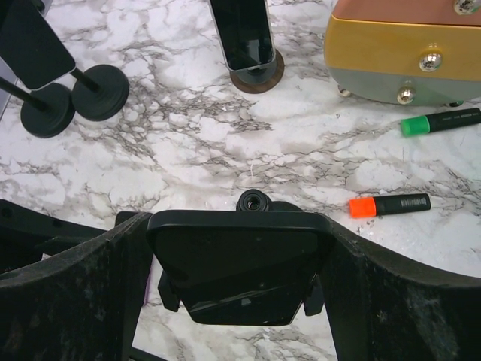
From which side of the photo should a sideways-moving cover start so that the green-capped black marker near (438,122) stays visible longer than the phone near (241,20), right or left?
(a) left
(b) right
a
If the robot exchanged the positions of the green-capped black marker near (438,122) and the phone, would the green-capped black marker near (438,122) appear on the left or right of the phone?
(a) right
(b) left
b
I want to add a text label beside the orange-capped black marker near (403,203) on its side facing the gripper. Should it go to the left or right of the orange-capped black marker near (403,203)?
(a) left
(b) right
a
